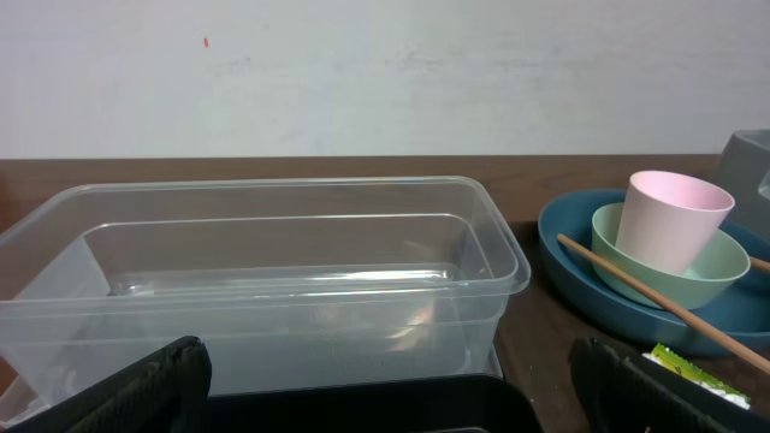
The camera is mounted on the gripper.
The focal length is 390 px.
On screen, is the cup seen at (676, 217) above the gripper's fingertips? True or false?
True.
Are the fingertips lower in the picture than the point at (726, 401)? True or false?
False.
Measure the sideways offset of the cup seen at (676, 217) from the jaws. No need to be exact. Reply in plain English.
9 inches right or so.
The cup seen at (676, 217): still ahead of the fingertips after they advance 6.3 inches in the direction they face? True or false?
True
